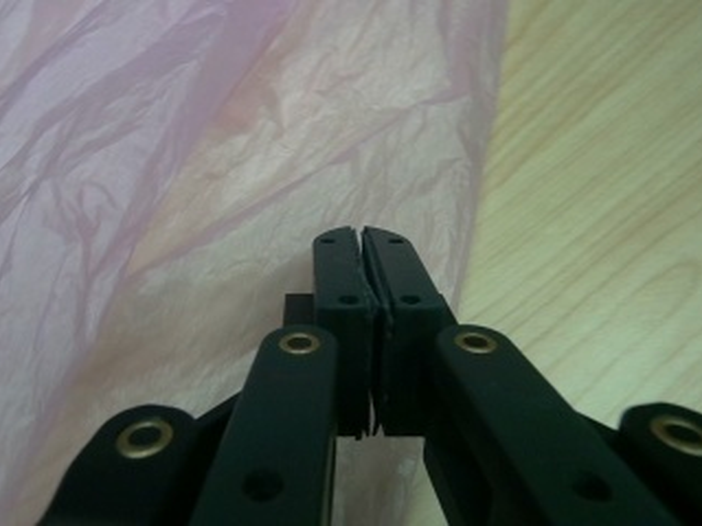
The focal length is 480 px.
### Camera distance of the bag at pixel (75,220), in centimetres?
The depth of the bag at pixel (75,220) is 9.9 cm.

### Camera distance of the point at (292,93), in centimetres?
The depth of the point at (292,93) is 13.6 cm.

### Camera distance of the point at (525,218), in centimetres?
The depth of the point at (525,218) is 12.7 cm.

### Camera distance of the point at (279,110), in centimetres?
The depth of the point at (279,110) is 13.3 cm.

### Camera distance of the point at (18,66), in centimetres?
The depth of the point at (18,66) is 12.9 cm.

